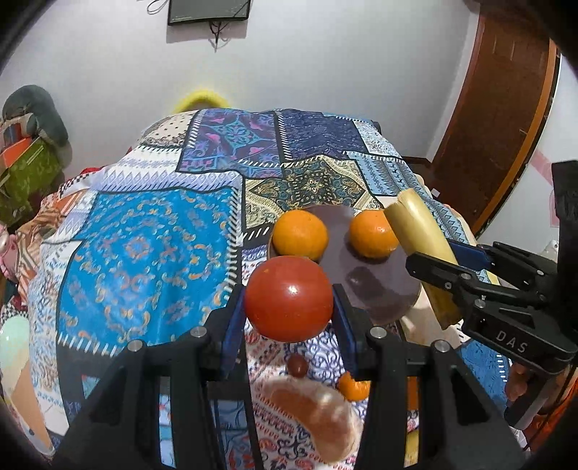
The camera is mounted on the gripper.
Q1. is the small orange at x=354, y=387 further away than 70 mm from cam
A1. Yes

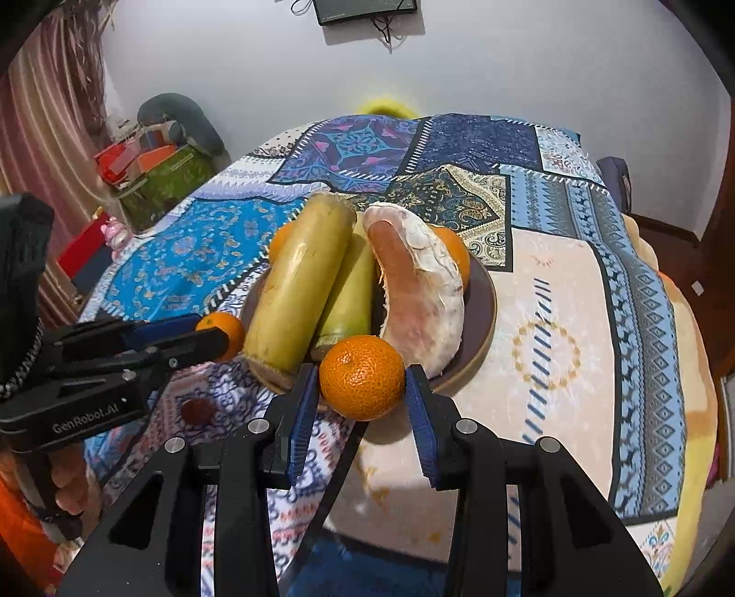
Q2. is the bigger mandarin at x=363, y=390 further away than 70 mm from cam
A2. Yes

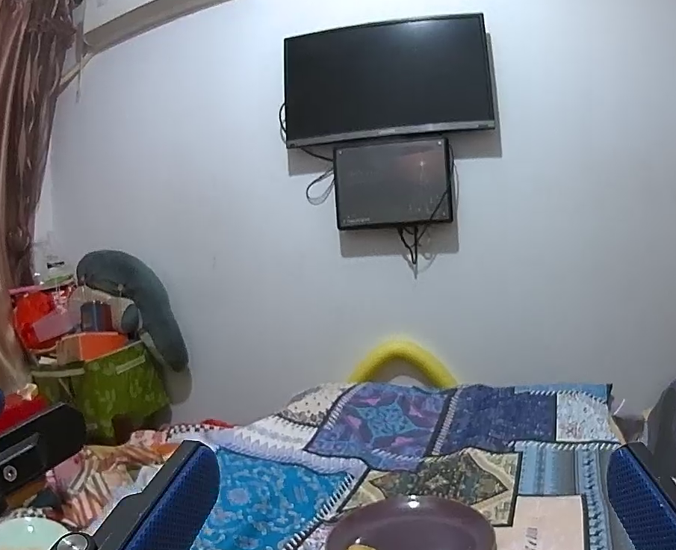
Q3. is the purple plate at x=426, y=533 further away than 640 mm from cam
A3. No

